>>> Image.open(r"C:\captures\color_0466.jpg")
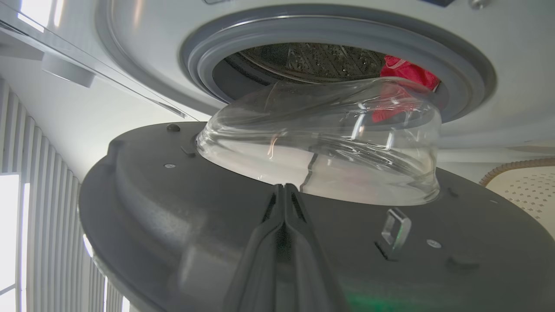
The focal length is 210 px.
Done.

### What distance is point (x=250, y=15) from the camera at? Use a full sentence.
Relative to the camera, point (x=250, y=15) sits at a depth of 123 millimeters.

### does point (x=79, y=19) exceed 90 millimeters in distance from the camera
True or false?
true

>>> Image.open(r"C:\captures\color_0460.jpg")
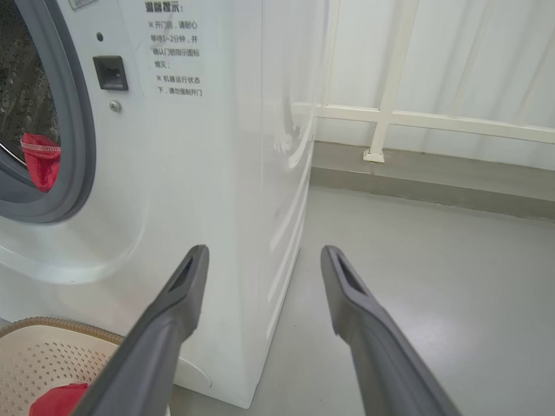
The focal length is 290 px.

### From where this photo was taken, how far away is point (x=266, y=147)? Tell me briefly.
The camera sees point (x=266, y=147) at a depth of 231 millimeters.

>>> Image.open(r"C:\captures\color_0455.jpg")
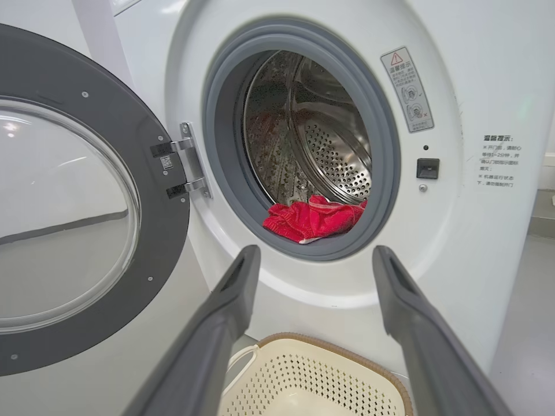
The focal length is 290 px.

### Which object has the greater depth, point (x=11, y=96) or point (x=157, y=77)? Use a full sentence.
Between point (x=157, y=77) and point (x=11, y=96), the one that lies farther from the camera is point (x=157, y=77).

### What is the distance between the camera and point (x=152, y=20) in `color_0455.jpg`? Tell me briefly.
Point (x=152, y=20) in `color_0455.jpg` is at a depth of 427 millimeters.

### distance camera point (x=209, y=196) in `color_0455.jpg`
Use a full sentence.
The distance from the camera to point (x=209, y=196) in `color_0455.jpg` is 560 millimeters.

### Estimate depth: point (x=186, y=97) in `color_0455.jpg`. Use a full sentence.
By my estimate, point (x=186, y=97) in `color_0455.jpg` is 480 millimeters from the camera.

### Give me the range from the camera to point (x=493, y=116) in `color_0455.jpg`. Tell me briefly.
Measured from the camera, point (x=493, y=116) in `color_0455.jpg` is 218 millimeters away.

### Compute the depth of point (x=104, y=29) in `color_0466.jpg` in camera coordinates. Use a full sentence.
Along the camera's viewing axis, point (x=104, y=29) in `color_0466.jpg` is 142 millimeters out.

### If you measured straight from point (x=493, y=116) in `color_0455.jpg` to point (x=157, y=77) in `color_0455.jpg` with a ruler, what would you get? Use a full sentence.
A string stretched from point (x=493, y=116) in `color_0455.jpg` to point (x=157, y=77) in `color_0455.jpg` would measure 476 millimeters.

